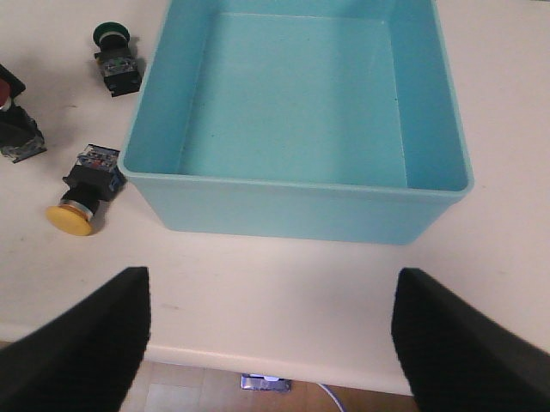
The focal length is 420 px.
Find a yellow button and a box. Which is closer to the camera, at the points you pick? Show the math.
Yellow button: pixel (65, 218), depth ≈ 34.9 cm
Box: pixel (295, 118), depth ≈ 43.7 cm
Compare the depths: 34.9 < 43.7
Closer to the camera: yellow button
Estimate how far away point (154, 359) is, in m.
0.332
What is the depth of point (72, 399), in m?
0.074
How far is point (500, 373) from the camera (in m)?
0.069
